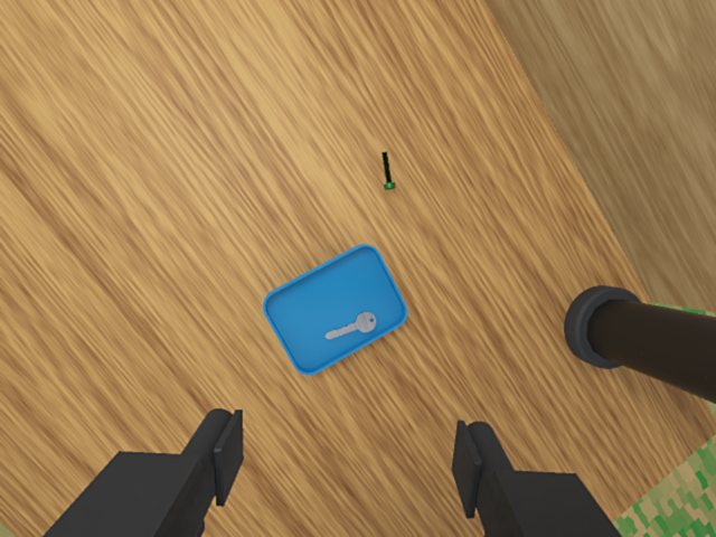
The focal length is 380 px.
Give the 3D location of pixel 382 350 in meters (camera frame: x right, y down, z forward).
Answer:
(0.025, 0.084, 0.392)

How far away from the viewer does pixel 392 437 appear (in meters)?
0.401

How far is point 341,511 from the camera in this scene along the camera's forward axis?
1.303 ft

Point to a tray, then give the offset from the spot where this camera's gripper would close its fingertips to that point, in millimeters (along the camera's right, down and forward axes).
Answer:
[333,308], offset (-21, -11, 266)

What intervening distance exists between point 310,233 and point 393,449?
24.0cm

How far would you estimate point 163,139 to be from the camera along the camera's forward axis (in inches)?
13.54

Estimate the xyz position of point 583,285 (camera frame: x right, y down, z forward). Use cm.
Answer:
(25.0, 1.9, 42.5)

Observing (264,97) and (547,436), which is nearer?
(264,97)

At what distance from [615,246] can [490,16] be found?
280mm

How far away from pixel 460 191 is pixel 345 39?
0.184 meters

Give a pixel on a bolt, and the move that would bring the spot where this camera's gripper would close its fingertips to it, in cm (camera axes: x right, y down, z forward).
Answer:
(387, 172), offset (3.1, -14.3, 26.1)

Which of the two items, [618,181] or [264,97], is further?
[618,181]

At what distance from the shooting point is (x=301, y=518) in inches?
15.37

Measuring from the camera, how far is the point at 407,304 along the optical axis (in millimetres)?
393

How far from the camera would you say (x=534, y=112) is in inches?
15.79

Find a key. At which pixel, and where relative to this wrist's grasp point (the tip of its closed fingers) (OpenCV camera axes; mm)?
[359,323], offset (4, 5, 268)

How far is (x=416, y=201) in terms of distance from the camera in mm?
387

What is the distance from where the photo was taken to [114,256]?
344 mm

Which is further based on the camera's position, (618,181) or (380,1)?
(618,181)

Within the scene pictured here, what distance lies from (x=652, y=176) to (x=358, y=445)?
0.591 meters
